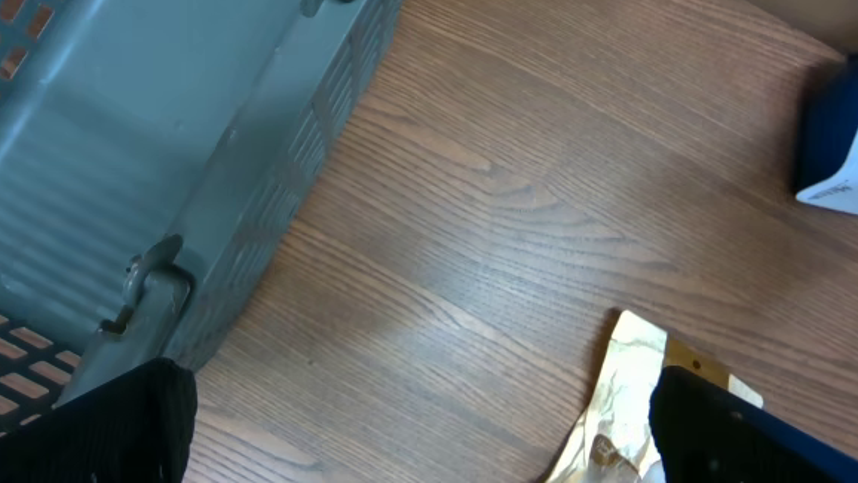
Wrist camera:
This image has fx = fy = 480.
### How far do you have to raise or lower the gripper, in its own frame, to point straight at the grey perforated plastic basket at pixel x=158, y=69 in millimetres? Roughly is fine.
7 up

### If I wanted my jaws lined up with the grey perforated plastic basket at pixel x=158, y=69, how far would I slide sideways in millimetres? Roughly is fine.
219 left

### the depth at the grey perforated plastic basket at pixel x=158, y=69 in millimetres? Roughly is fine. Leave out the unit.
400

